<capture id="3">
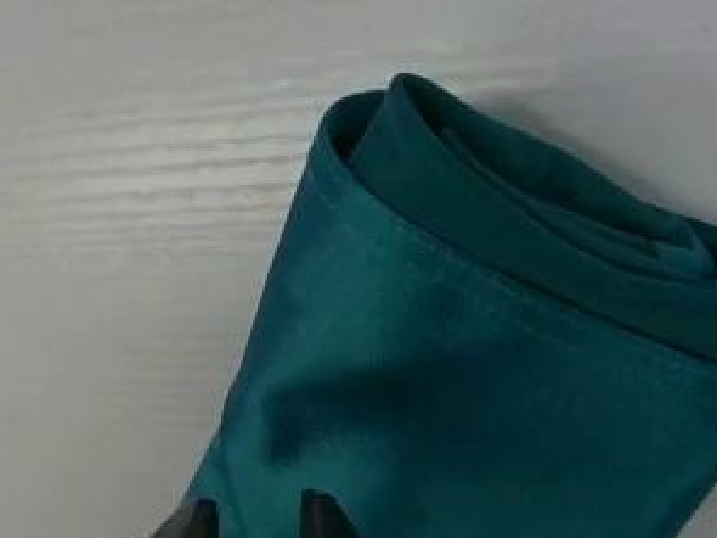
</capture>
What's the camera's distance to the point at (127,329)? about 0.215 m
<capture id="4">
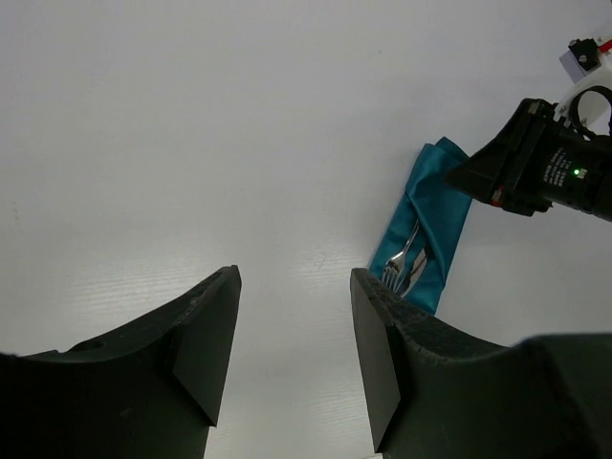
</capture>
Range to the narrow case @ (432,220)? about 0.459 m
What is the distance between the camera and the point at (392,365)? about 0.075 m
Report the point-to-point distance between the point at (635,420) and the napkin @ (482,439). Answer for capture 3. about 0.026 m
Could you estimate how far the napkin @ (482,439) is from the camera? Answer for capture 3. about 0.169 m
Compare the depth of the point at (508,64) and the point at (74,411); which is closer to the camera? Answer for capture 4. the point at (74,411)
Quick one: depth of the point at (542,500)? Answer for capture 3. about 0.169 m
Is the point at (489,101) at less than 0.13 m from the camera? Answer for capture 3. no
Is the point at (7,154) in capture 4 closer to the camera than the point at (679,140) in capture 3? no
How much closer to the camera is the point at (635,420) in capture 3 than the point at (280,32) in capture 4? 0.336 m
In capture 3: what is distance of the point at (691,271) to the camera about 0.157 m
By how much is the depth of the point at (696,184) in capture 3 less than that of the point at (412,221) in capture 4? 0.286 m
